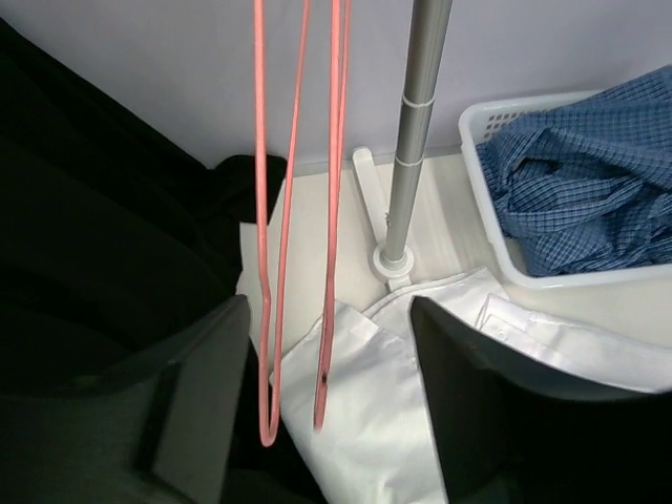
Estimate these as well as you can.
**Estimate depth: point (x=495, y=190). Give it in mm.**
About 529 millimeters

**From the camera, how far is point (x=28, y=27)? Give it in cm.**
About 38.6 centimeters

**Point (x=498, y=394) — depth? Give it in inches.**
About 2.9 inches

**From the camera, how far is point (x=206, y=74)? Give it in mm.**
About 464 millimeters

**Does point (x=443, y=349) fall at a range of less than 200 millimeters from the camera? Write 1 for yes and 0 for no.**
1

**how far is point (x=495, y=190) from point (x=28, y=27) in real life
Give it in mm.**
About 535 millimeters

